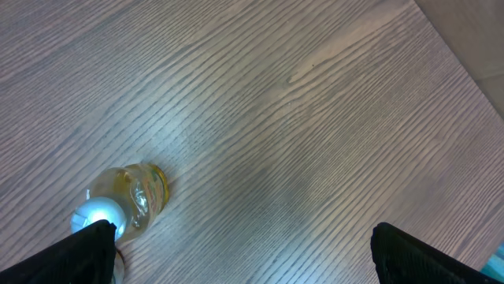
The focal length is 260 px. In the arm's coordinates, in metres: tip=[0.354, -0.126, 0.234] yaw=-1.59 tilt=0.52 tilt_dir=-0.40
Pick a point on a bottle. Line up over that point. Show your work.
Bottle: pixel (134, 193)
Where the gripper would land: (211, 177)
Error right in the image ≈ -0.071 m
Error up in the image ≈ -0.003 m
Image right, in the arm's axes = (cos(yaw), sin(yaw)) = (cos(-1.59), sin(-1.59)) = (-0.019, -1.000)
Image up, in the arm's axes = (-sin(yaw), cos(yaw)) = (1.000, -0.019)
Move = error right × image right + error up × image up = -0.071 × (-0.019, -1.000) + (-0.003) × (1.000, -0.019) = (-0.002, 0.071) m
Goal = tip + move = (0.354, -0.126) + (-0.002, 0.071) = (0.352, -0.055) m
Distance to move = √((-0.002)² + 0.071²) = 0.071 m
Lined up already (within 0.02 m)? 0.071 ≥ 0.02, so no
